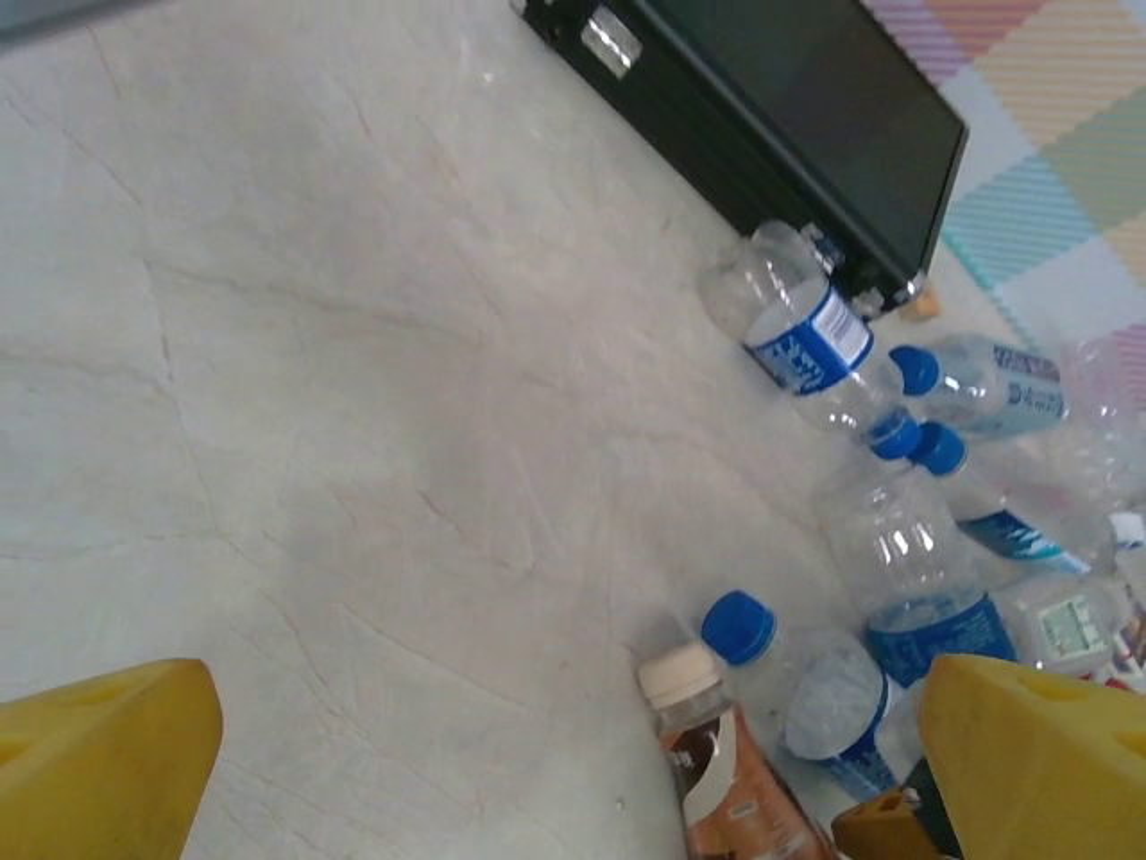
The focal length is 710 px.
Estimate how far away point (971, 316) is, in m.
0.574
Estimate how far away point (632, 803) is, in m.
0.294
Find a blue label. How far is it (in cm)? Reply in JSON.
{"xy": [976, 631], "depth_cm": 34.6}
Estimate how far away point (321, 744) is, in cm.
24.4
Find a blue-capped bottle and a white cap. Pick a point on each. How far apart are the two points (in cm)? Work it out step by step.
Blue-capped bottle: pixel (770, 296), depth ≈ 37.0 cm
White cap: pixel (683, 672), depth ≈ 30.6 cm
Difference in the image plane ≈ 18.6 cm
Depth difference = 37.0 - 30.6 = 6.4 cm
Distance = sqrt(difference in the image plane^2 + depth difference^2) = sqrt(18.6^2 + 6.4^2) = 19.7 cm
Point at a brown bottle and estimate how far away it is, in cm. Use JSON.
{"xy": [742, 814], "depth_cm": 28.0}
